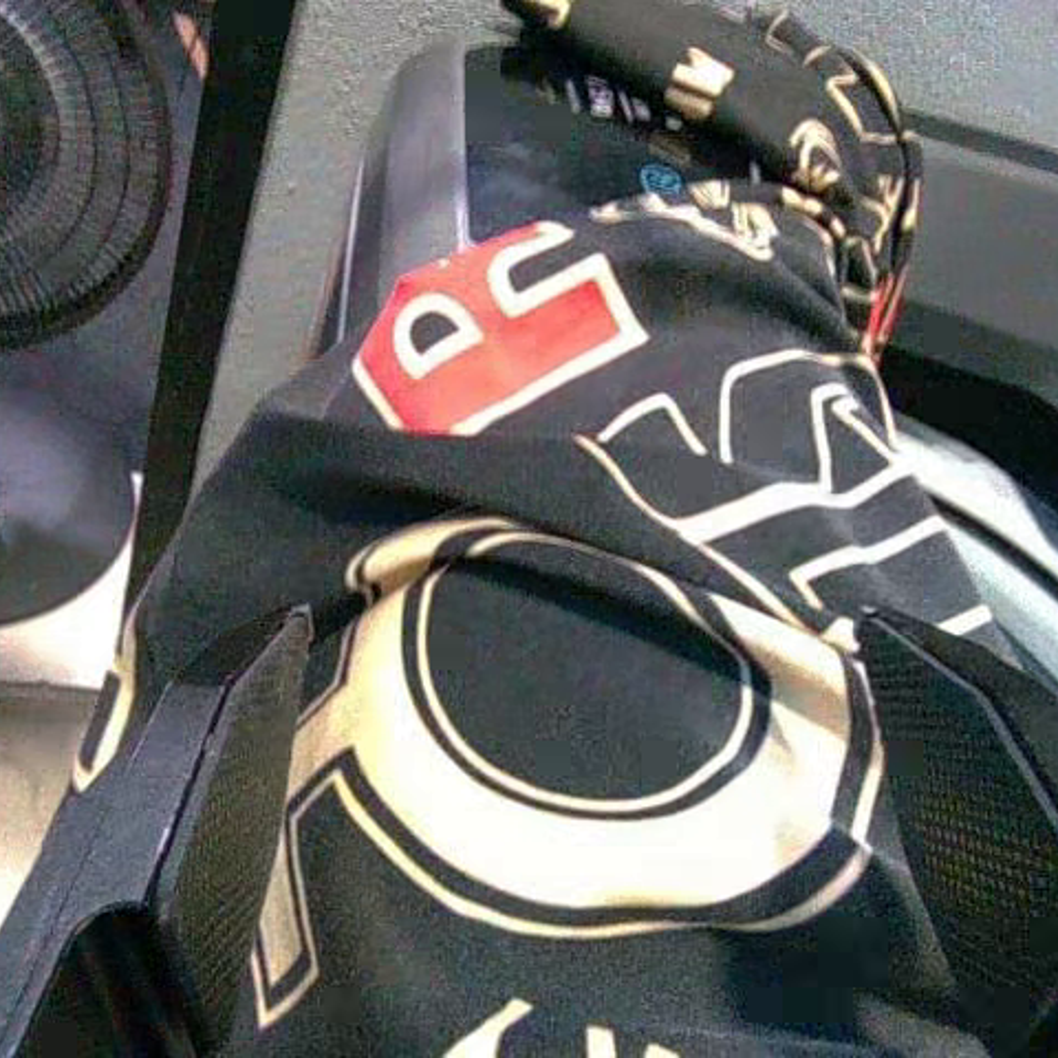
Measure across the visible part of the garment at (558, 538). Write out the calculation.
True span ~ 13.7 cm
Edge pixels: (175, 543), (944, 533)
Span in the image = sqrt((944 - 175)**2 + (543 - 533)**2) = 769 px
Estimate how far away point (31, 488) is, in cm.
83.2
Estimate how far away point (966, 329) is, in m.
0.386
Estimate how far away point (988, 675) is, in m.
0.090
